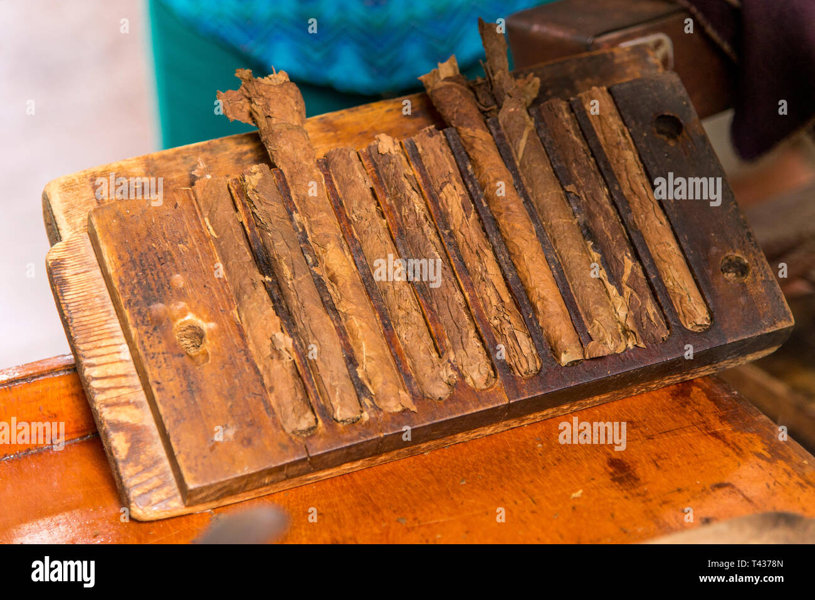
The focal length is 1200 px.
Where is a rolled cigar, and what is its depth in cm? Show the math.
Location: (318, 223)
Endpoints: (245, 69), (399, 409)
Size in pixels = √((399 − 245)² + (409 − 69)²) = 373 px
Actual size ≈ 14.5 cm
Distance = focal length × actual size ÷ size in pixels = 1200 × 14.5 ÷ 373 = 46.6 cm
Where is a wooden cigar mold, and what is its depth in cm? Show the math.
Location: (382, 334)
Endpoints: (74, 352), (736, 209)
Size in pixels = √((736 − 74)² + (352 − 209)²) = 677 px
Actual size ≈ 26.0 cm
Distance = focal length × actual size ÷ size in pixels = 1200 × 26.0 ÷ 677 = 46.1 cm
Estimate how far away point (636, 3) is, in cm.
61.6
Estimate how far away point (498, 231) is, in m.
0.477
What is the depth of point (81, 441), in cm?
46.8
